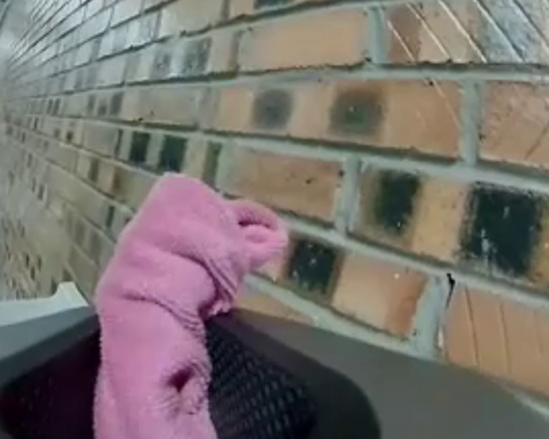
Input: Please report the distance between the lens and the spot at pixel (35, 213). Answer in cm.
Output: Around 69.1 centimetres.
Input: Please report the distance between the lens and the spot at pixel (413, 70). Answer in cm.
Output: Around 20.4 centimetres.
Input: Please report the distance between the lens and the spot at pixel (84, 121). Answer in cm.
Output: Around 50.4 centimetres.
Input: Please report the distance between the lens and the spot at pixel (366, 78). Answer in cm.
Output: Around 22.3 centimetres.
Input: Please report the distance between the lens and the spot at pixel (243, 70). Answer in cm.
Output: Around 28.4 centimetres.
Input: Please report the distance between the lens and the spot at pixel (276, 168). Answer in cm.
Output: Around 26.9 centimetres.
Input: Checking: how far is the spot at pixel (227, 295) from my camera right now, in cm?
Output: Around 9.8 centimetres.
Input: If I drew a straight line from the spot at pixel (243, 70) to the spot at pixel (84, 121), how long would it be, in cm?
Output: Around 40.8 centimetres.
